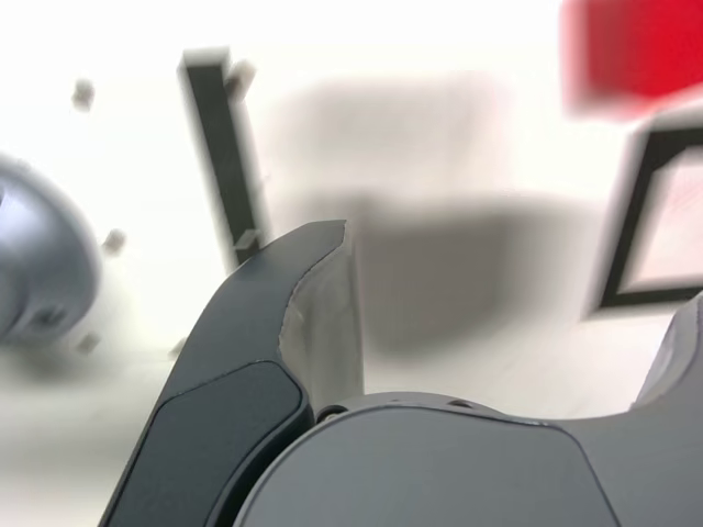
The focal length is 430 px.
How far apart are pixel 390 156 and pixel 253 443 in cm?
15.0

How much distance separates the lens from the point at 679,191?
203mm

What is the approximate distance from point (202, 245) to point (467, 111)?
0.444ft

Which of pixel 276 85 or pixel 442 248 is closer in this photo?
pixel 276 85

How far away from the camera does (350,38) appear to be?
6.48 inches

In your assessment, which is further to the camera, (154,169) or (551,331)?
(551,331)

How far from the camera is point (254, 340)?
0.079 m

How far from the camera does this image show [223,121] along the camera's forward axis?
0.178 m

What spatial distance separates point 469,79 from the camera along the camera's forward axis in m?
0.174

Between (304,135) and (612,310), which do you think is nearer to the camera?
(304,135)

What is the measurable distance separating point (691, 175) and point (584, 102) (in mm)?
69

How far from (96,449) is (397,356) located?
209mm

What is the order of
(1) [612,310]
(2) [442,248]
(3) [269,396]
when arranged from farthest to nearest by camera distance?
1. (1) [612,310]
2. (2) [442,248]
3. (3) [269,396]

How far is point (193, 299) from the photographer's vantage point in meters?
0.223

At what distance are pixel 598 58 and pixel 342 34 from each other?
0.340 feet

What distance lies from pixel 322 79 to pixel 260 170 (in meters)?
0.047

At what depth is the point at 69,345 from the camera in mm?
235

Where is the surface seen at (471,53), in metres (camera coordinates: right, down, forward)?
(0.049, -0.084, 0.169)

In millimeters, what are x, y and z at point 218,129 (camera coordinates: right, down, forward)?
(-55, -57, 179)

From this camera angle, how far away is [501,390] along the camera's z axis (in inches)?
10.50

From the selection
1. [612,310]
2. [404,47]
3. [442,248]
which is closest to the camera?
[404,47]

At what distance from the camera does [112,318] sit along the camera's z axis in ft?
0.745

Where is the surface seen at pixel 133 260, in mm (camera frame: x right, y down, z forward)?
(-105, -2, 210)
